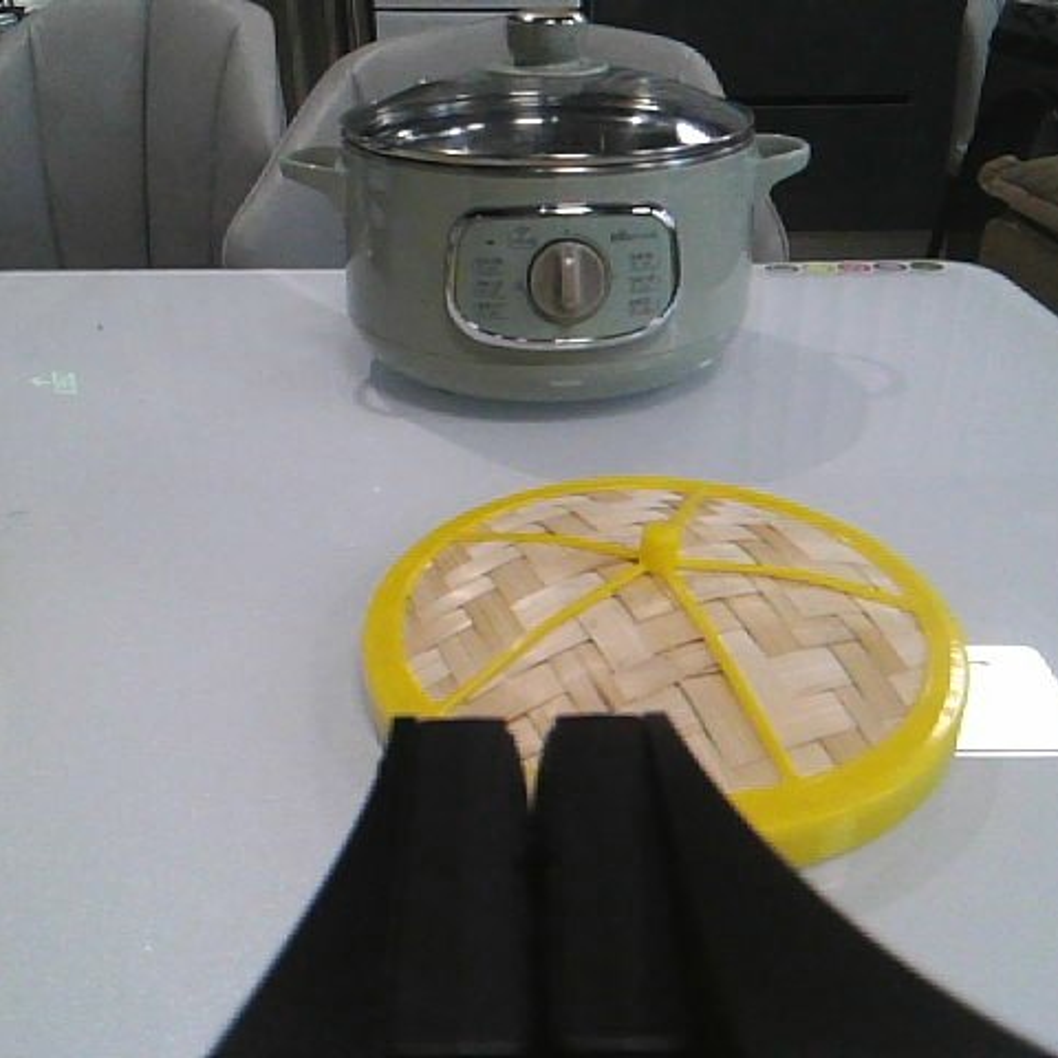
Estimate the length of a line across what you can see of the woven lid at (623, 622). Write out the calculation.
Actual span ≈ 21.3 cm
Edge pixels: (415, 549), (956, 739)
Span in the image = √((956 − 415)² + (739 − 549)²) = 573 px
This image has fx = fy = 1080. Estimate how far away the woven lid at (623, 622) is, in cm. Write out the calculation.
Distance from the camera = focal length × actual span / span in the image = 1080 × 21.3 / 573 = 40.1 cm
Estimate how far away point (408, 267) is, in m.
0.58
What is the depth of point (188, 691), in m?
0.40
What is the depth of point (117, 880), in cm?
32.2
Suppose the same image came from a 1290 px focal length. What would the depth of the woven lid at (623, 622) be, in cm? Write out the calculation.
Distance from the camera = focal length × actual span / span in the image = 1290 × 21.3 / 573 = 48.0 cm
